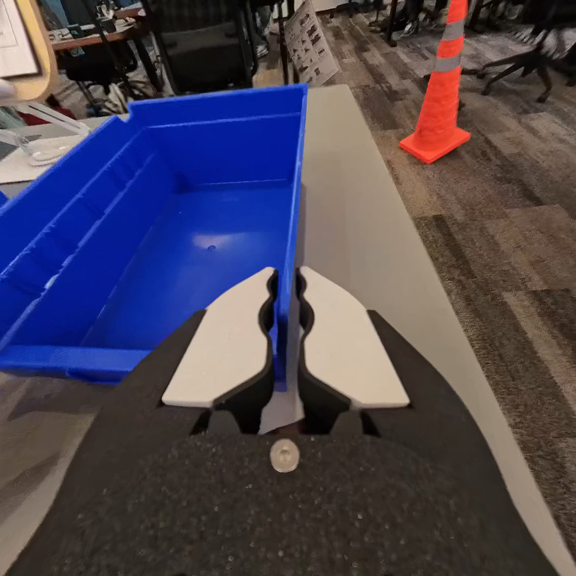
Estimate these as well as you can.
> In this picture, how far from the camera is the spot at 438,520?
41 mm.
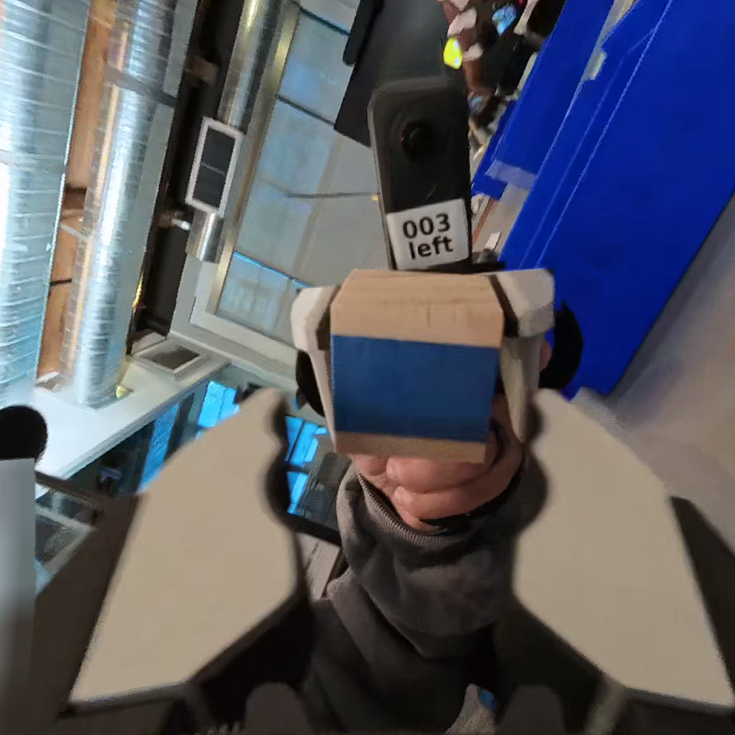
> In this picture, how far from the camera is the spot at 316,140?
5116 mm.
